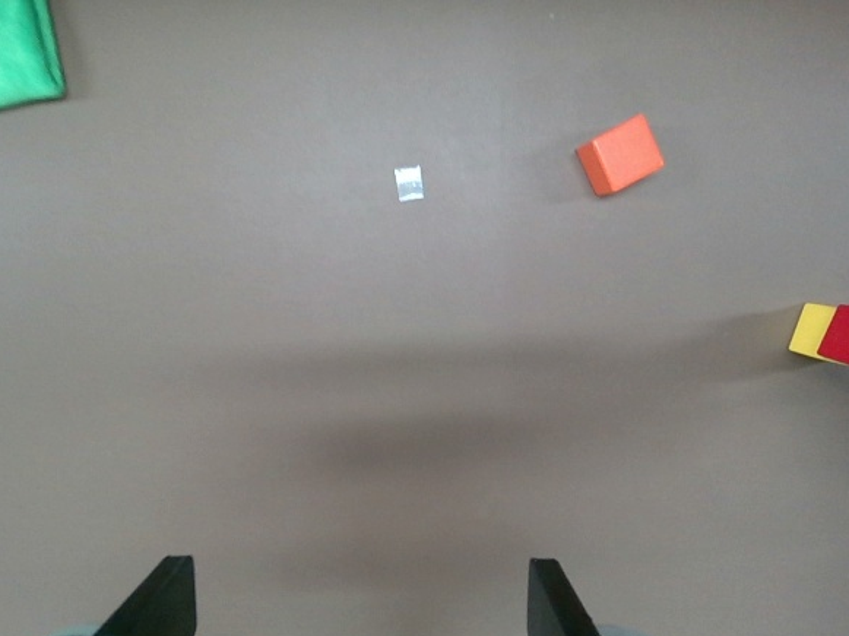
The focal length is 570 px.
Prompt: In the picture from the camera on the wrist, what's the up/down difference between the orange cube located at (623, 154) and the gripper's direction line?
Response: Target offset 20.8 cm up.

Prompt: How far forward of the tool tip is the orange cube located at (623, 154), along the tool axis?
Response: That'd be 34.3 cm.

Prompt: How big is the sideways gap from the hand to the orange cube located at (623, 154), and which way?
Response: Maybe 20.3 cm right.

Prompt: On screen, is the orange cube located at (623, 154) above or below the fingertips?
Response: In the camera image, the orange cube located at (623, 154) is above the fingertips.

